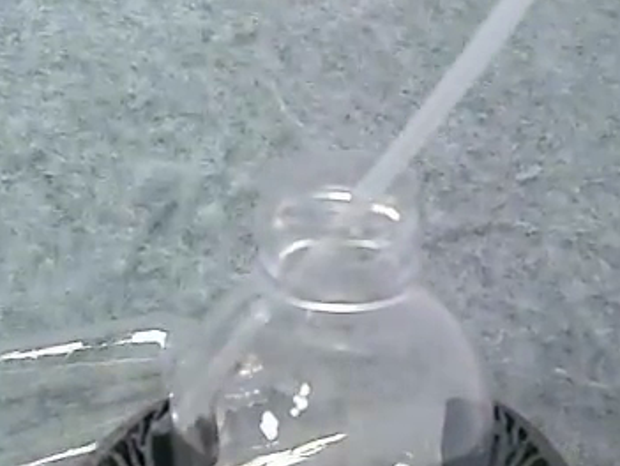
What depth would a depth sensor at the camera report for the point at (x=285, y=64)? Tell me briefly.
The camera is 33.3 cm from the point at (x=285, y=64).
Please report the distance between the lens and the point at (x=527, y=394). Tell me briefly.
27.1 cm from the camera.
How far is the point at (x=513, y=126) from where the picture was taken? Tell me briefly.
The camera is 33.9 cm from the point at (x=513, y=126).
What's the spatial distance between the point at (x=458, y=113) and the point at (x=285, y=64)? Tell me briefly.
7.6 cm or so.
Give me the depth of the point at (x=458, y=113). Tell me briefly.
Somewhere near 33.6 cm.
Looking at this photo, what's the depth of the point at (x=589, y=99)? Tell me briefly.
Looks like 35.7 cm.
